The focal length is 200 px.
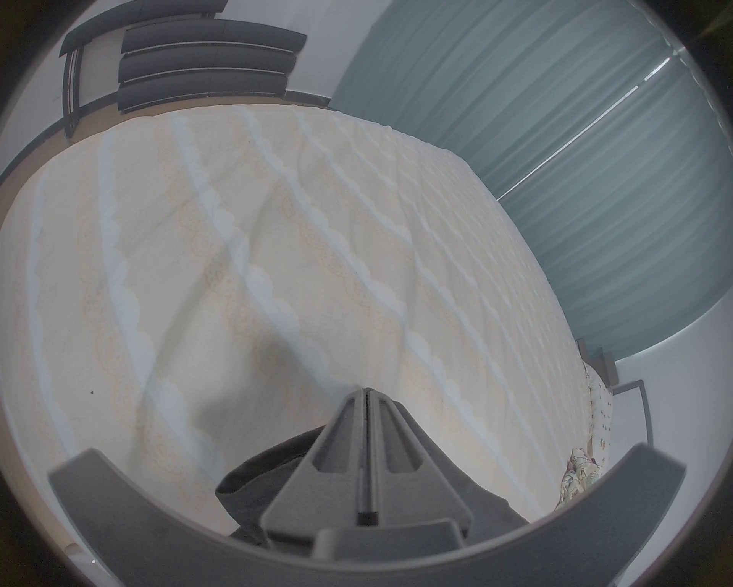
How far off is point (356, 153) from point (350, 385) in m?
0.29

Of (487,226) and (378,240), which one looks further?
(487,226)

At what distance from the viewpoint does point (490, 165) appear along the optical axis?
1010 millimetres

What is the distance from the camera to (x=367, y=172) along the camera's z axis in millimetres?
240

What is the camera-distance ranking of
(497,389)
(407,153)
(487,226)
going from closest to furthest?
(497,389), (407,153), (487,226)

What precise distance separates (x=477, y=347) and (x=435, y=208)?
0.23 m

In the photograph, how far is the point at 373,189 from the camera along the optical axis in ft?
0.75

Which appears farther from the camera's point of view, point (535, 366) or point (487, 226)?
point (487, 226)

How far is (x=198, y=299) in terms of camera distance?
0.293 feet

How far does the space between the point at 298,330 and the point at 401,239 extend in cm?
14.4

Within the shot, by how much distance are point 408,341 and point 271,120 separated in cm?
29.1

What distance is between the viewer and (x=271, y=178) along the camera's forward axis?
153mm

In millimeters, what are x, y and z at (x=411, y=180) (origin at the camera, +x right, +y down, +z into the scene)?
(78, -191, 303)

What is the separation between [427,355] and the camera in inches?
6.21

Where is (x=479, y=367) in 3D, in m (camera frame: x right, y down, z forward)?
(0.124, 0.081, 0.190)

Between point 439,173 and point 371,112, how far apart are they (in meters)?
1.45

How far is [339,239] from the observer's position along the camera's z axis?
16.5cm

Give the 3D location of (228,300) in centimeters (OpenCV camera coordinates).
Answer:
(-7.7, 0.4, 9.9)

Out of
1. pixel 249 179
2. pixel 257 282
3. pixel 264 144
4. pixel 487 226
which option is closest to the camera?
pixel 257 282

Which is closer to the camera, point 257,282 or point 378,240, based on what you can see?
point 257,282

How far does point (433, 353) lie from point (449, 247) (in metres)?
0.17

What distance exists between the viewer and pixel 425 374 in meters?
0.15

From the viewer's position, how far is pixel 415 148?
0.43 metres
